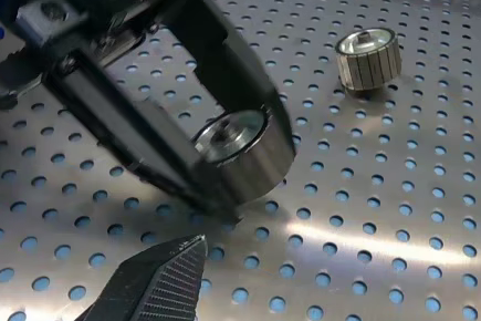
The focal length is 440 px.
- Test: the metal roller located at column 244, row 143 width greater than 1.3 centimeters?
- Yes.
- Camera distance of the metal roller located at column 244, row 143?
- Relative to the camera, the metal roller located at column 244, row 143 sits at a depth of 7.1 inches.
